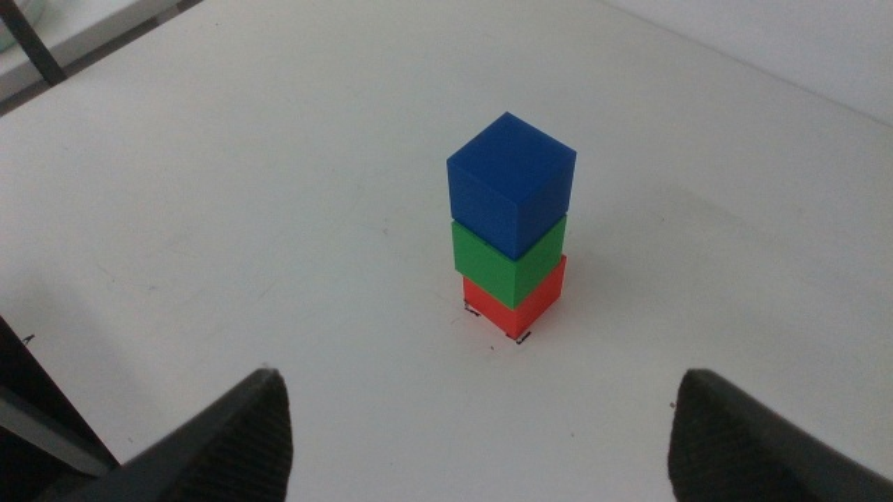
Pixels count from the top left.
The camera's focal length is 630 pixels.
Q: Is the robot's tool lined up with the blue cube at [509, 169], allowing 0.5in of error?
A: No
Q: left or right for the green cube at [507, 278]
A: Right
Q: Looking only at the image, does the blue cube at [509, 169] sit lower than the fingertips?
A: No
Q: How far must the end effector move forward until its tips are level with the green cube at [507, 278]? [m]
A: 0.255m
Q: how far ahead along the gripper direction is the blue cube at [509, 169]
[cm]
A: 22.8cm
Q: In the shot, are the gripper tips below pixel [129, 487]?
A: No
